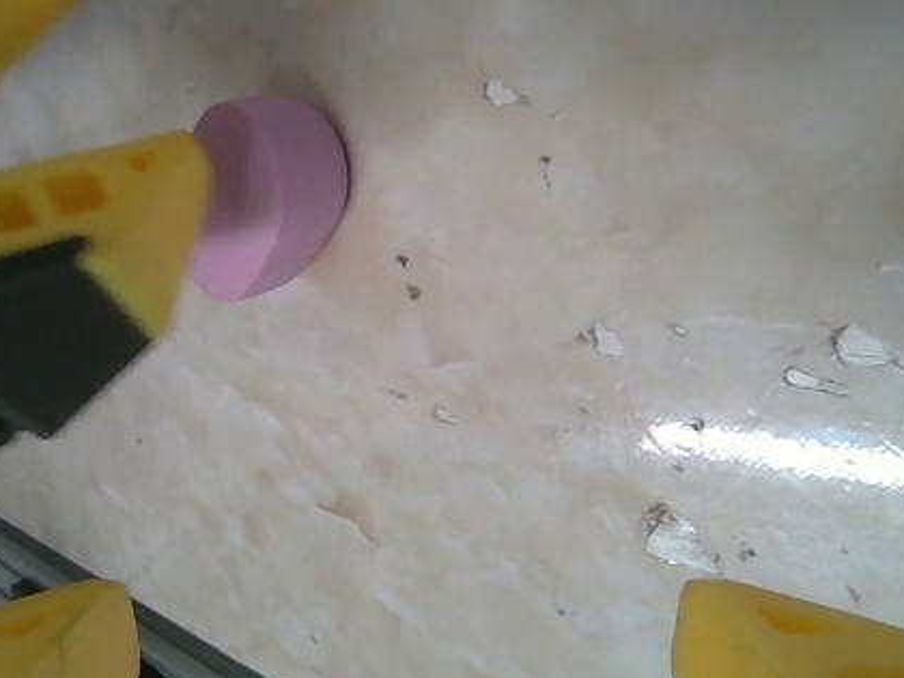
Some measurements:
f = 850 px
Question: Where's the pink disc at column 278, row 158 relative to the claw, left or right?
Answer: left

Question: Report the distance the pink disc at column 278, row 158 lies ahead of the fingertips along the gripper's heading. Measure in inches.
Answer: 4.8 inches

